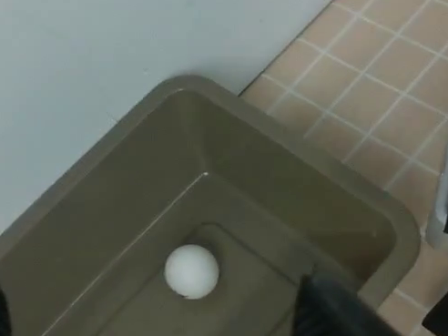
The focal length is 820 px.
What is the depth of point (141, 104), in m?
0.612
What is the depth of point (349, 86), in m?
0.703
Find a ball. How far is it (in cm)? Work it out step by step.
Pixel: (190, 266)
Opposite edges: (172, 252), (211, 291)
Size in the image = √((211 − 172)² + (291 − 252)²) = 55 px
Physical size ≈ 3.8 cm
Depth = focal length × physical size ÷ size in the image = 820 × 3.8 ÷ 55 = 56.7 cm
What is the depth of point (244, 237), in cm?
62.9
